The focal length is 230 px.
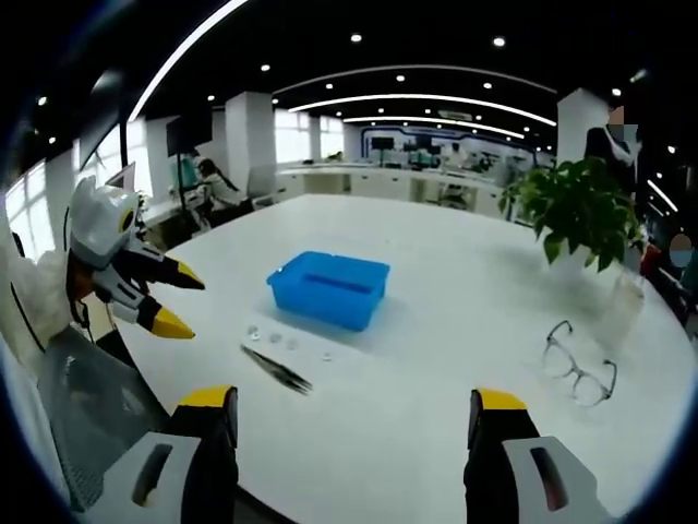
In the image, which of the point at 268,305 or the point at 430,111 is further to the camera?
the point at 430,111

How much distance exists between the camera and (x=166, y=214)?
1.56m

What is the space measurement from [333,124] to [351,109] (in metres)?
0.69

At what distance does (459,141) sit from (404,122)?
154.8 cm

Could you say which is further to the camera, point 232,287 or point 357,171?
point 357,171

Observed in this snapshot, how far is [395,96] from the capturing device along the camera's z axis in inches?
143.52

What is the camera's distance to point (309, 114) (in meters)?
4.99

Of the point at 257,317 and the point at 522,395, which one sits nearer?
the point at 522,395

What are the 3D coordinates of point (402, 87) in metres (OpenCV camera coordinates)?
(1.047, -3.905, 3.341)

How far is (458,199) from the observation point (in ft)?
12.65

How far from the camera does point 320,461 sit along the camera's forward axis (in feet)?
0.54

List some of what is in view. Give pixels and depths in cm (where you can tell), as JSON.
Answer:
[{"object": "potted green plant", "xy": [578, 207]}, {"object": "blue container", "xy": [329, 286], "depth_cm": 41.0}, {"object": "metal tweezers", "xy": [276, 371], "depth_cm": 25.6}]

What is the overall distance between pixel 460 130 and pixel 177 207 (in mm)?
6100

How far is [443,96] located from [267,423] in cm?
516.7

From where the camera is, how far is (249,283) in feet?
1.42

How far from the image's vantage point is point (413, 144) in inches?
189.52

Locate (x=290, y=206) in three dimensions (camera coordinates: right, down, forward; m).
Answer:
(-0.275, -0.340, 0.988)

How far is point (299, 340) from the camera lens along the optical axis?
0.30 m
